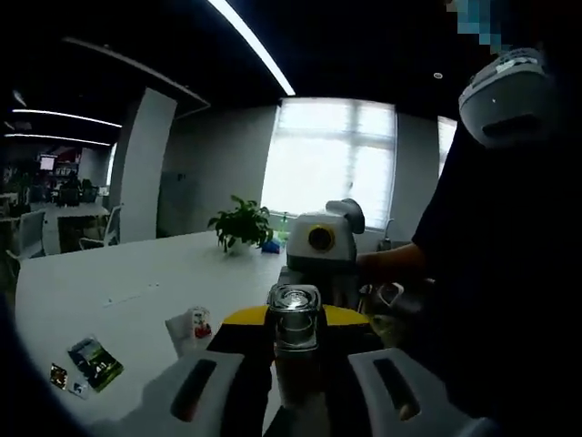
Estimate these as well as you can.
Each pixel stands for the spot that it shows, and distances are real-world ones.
The Euclidean distance from the spot at (x=219, y=123) to the spot at (x=138, y=181) measures 169 centimeters.
From the viewpoint of this photo, the spot at (x=169, y=232) is 329 centimeters away.
The estimated depth of the spot at (x=138, y=181) from the camera is 213 centimeters.
In this image, the depth of the spot at (x=287, y=172) is roughly 265 centimeters.
Relative to the camera, the spot at (x=227, y=174) sits at a depth of 287 centimeters.
In terms of distance to the camera, between the spot at (x=219, y=123) and the spot at (x=357, y=192) the larger belongs to the spot at (x=219, y=123).
